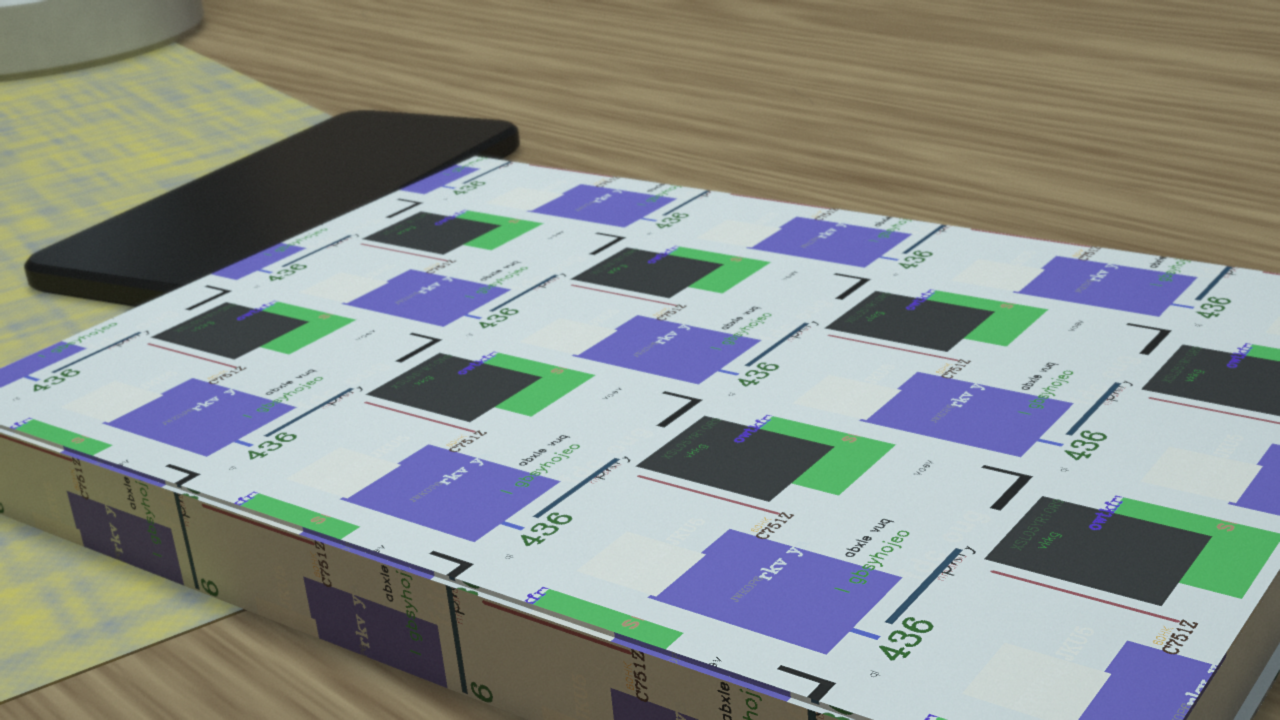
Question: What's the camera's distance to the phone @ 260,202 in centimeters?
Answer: 47.8 centimetres

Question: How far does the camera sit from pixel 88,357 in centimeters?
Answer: 34.7 centimetres

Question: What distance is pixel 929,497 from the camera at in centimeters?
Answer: 26.5 centimetres

